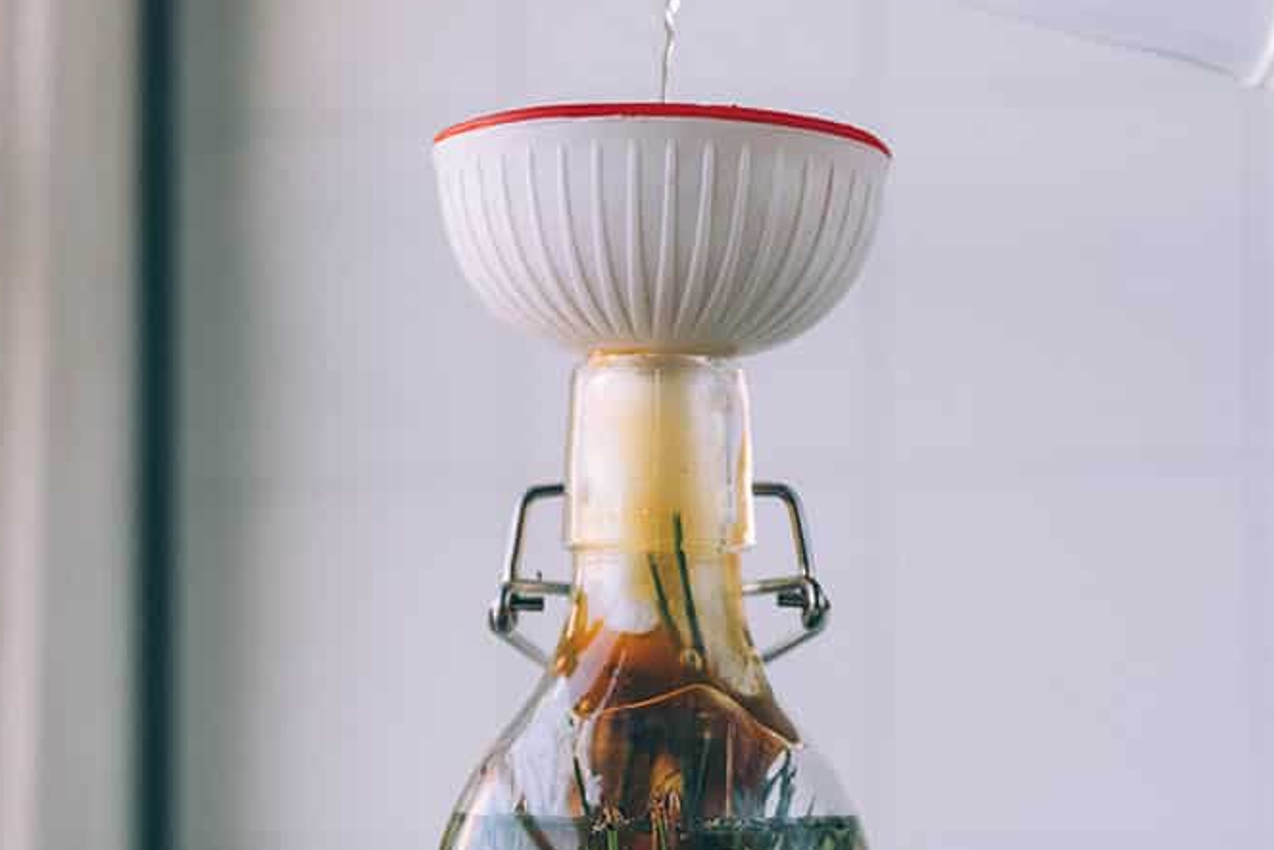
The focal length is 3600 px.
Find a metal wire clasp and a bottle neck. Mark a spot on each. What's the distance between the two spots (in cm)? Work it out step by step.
Metal wire clasp: at (539, 585), depth ≈ 69.2 cm
Bottle neck: at (663, 508), depth ≈ 67.0 cm
Offset in the image plane ≈ 2.8 cm
Depth offset = 69.2 - 67.0 = 2.2 cm
Straight-line distance = √(offset in the image plane² + depth offset²) = √(2.8² + 2.2²) = 3.6 cm
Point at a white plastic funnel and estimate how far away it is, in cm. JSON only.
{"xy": [658, 220], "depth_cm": 65.2}
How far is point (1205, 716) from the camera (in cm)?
95.7
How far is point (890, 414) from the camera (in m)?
0.97
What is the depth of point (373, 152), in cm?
100.7
